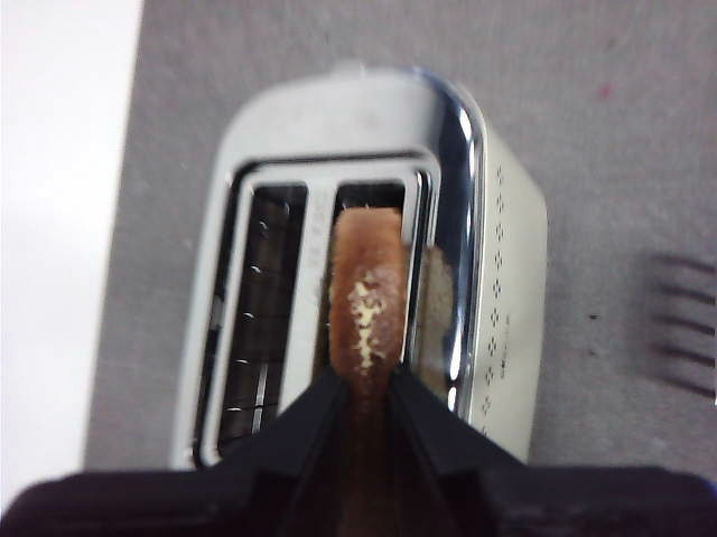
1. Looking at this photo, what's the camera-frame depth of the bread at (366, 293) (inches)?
4.4 in
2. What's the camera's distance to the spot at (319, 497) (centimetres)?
9.4 cm
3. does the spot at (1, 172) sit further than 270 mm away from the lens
yes
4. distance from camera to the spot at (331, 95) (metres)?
0.255 m
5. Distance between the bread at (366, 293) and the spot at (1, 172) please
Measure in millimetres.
535 mm
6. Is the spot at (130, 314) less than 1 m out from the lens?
yes
